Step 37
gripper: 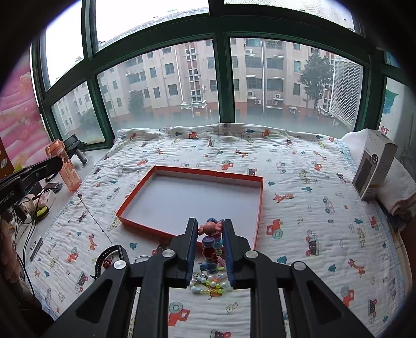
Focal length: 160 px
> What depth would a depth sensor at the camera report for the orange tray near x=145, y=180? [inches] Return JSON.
{"value_in": 16.2}
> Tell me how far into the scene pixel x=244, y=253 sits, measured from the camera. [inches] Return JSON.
{"value_in": 3.1}
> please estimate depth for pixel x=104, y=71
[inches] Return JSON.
{"value_in": 19.4}
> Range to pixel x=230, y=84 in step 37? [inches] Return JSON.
{"value_in": 19.0}
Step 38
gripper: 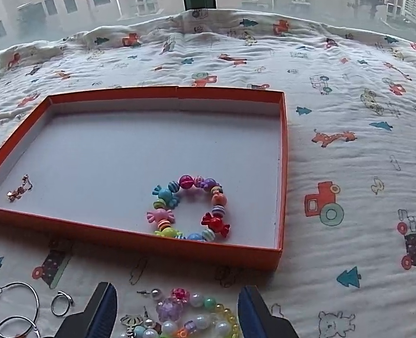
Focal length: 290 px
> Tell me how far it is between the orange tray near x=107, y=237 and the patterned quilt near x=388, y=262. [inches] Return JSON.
{"value_in": 8.2}
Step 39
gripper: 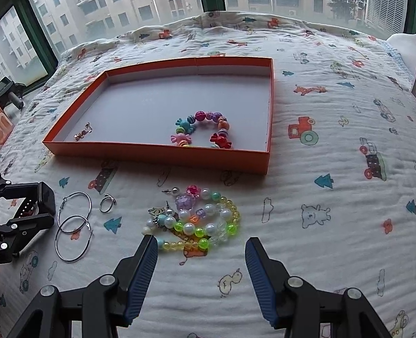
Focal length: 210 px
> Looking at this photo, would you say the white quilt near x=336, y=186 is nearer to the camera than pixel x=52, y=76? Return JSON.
{"value": true}
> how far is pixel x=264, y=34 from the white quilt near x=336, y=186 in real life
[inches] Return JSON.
{"value_in": 16.0}
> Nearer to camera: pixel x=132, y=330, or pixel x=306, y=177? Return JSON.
{"value": "pixel x=132, y=330"}
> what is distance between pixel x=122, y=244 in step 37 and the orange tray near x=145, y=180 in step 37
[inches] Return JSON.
{"value_in": 7.4}
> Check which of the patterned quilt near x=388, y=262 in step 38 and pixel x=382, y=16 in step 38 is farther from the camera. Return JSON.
{"value": "pixel x=382, y=16 in step 38"}
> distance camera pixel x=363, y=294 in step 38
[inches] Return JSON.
{"value_in": 6.5}
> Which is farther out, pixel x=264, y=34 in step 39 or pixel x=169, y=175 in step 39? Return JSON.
{"value": "pixel x=264, y=34 in step 39"}
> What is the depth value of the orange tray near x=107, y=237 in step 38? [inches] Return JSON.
{"value_in": 7.6}
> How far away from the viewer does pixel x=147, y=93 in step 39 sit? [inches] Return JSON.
{"value_in": 12.0}
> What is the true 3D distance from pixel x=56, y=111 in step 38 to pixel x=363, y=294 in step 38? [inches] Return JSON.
{"value_in": 15.9}
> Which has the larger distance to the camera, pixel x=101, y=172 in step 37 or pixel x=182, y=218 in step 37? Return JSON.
{"value": "pixel x=101, y=172 in step 37"}
